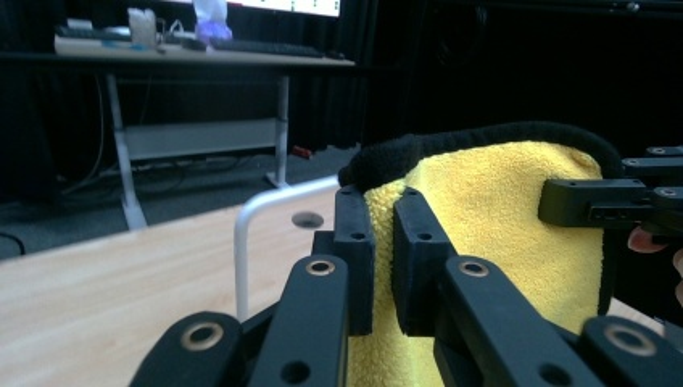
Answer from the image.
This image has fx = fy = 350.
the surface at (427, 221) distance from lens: 8.8 cm
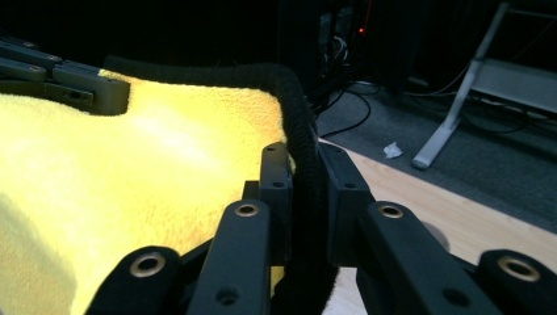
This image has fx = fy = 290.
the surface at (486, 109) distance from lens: 158.7 cm
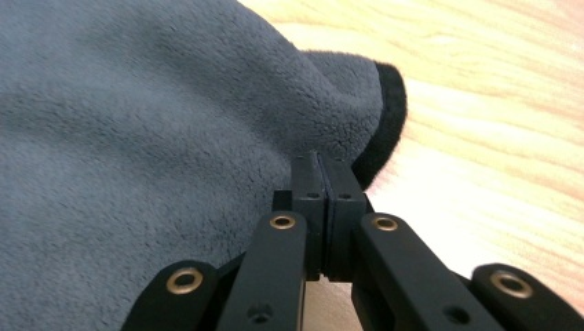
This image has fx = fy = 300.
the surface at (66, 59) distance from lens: 11.7 cm
